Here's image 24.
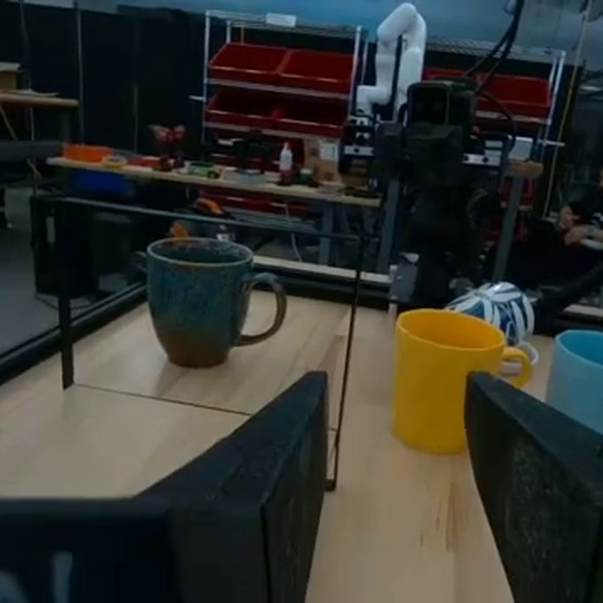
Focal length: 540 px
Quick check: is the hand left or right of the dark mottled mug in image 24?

right

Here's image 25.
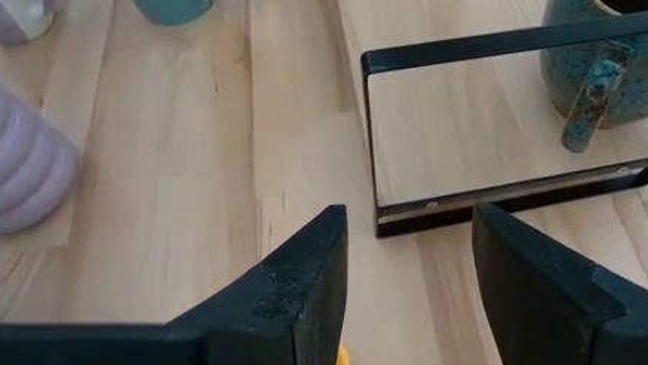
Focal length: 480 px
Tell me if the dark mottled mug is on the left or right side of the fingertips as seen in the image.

right

